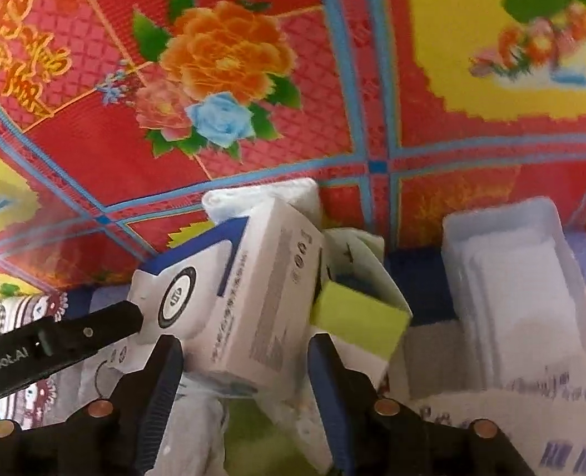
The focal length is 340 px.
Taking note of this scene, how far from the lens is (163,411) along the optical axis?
8.2 cm

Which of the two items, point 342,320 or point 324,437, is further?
point 342,320

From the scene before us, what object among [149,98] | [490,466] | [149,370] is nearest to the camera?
[490,466]

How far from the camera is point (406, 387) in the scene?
0.159 meters

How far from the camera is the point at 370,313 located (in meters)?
0.133

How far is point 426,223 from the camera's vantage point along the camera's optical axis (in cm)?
17.8

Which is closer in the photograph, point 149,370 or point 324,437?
point 149,370

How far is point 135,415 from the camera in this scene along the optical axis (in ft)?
0.224

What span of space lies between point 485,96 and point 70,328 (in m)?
0.199

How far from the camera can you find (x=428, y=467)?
0.056 metres

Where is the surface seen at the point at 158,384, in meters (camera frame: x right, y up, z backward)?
(-0.036, -0.040, -0.083)

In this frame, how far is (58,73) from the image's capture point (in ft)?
0.301

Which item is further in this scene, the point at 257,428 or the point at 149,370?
the point at 257,428

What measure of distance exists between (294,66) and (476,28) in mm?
64

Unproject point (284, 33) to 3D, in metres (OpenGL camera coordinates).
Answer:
(-0.001, 0.063, -0.093)

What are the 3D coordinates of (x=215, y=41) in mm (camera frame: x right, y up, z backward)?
(-22, 62, -94)

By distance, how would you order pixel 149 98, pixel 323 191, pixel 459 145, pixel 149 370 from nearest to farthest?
pixel 149 370, pixel 149 98, pixel 459 145, pixel 323 191

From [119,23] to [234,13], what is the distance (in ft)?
0.120

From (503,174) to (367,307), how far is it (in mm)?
95

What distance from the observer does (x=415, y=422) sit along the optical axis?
7.0cm

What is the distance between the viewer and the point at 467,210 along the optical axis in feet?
0.548

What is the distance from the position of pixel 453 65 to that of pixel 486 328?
0.113m

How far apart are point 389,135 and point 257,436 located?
0.412ft
